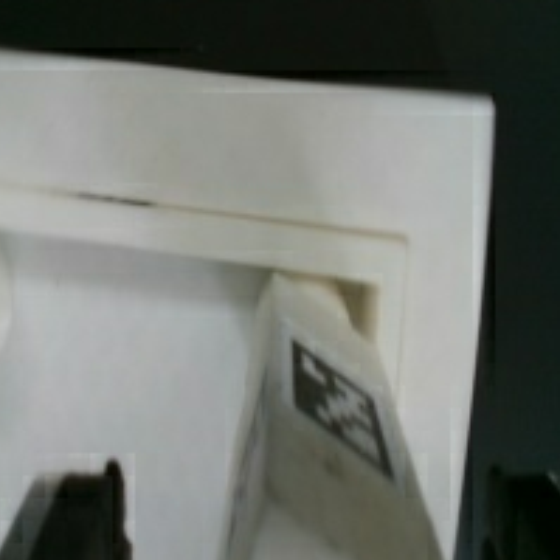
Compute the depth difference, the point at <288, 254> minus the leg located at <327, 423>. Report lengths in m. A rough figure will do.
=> 0.04
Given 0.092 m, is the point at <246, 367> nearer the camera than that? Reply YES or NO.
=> NO
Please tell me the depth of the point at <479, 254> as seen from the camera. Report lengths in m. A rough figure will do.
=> 0.12
